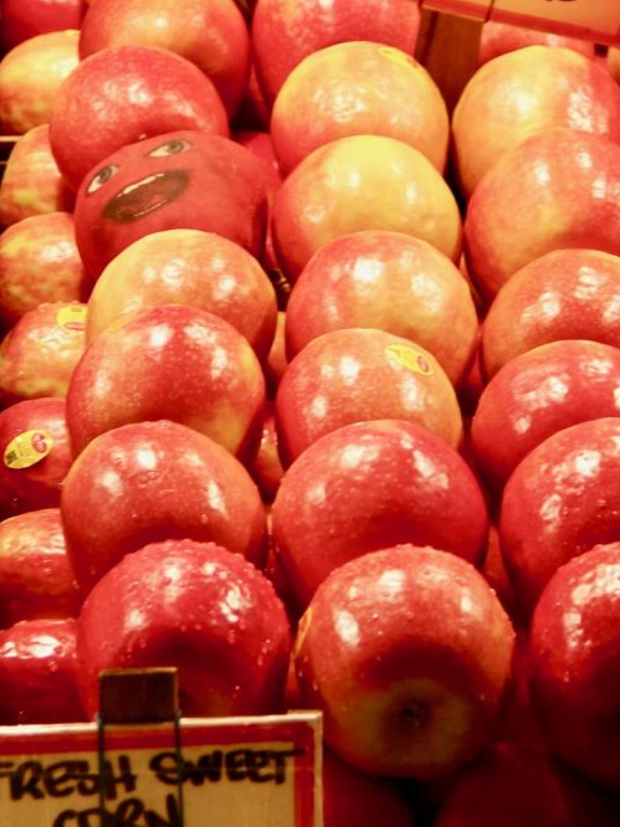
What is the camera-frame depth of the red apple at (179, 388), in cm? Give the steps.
Edge pixels: (68, 388), (266, 388)
Real size across the view ≈ 20.9 cm
Size in the image = 266 − 68 = 198 px
Focal length ≈ 1750 px
Depth = focal length × real size ÷ size in the image = 1750 × 20.9 ÷ 198 = 184.7 cm
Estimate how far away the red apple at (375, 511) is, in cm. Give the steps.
Edge pixels: (270, 539), (481, 486)
Real size across the view ≈ 21.1 cm
Size in the image = √((481 − 270)² + (539 − 486)²) = 218 px
Depth = focal length × real size ÷ size in the image = 1750 × 21.1 ÷ 218 = 169.4 cm
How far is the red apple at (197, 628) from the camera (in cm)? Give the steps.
Edge pixels: (78, 631), (291, 631)
Real size across the view ≈ 19.3 cm
Size in the image = 291 − 78 = 213 px
Depth = focal length × real size ÷ size in the image = 1750 × 19.3 ÷ 213 = 158.6 cm
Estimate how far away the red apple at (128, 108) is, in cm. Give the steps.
Edge pixels: (50, 146), (215, 87)
Real size across the view ≈ 23.3 cm
Size in the image = √((215 − 50)² + (146 − 87)²) = 175 px
Depth = focal length × real size ÷ size in the image = 1750 × 23.3 ÷ 175 = 233.0 cm
